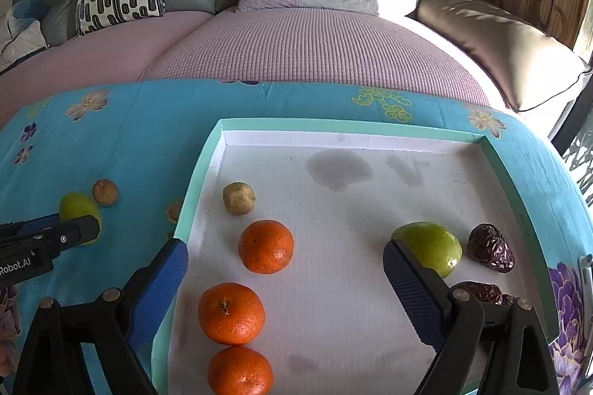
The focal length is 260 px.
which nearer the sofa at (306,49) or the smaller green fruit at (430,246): The smaller green fruit
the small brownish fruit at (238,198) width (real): 1 in
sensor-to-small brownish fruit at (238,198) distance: 7 in
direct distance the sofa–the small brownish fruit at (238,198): 12 in
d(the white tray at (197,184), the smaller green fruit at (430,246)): 7 in
